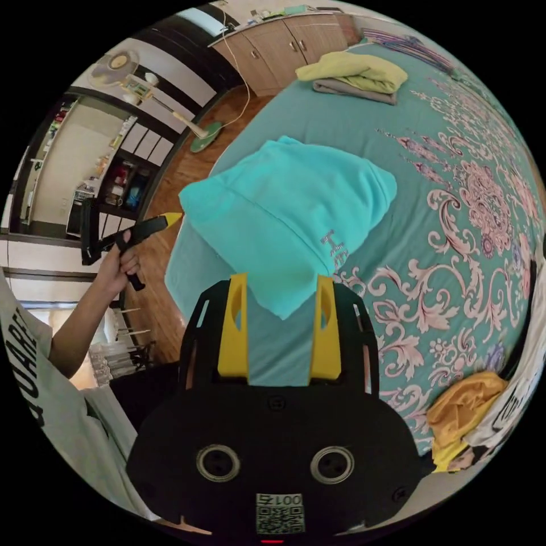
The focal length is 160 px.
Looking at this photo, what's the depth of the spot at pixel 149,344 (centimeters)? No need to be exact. 162 centimeters
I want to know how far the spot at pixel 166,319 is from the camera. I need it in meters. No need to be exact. 1.50 meters
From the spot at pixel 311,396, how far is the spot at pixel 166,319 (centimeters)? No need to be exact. 192 centimeters
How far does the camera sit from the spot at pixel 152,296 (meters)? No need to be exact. 1.63 meters
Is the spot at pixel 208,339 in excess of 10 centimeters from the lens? no
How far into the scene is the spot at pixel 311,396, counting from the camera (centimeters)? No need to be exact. 5 centimeters
